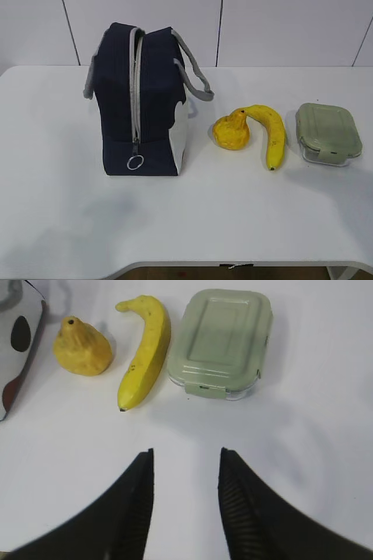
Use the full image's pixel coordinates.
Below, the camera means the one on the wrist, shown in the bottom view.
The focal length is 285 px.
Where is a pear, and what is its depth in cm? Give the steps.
Location: (82, 349)
Endpoints: (71, 372), (94, 326)
Span in pixels = sqrt((94 - 71)^2 + (372 - 326)^2) = 51 px
True span: about 6.6 cm
Depth = focal length * true span / span in pixels = 285 * 6.6 / 51 = 36.9 cm
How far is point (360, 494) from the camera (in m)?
0.279
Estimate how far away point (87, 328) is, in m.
0.361
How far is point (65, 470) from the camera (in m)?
0.345
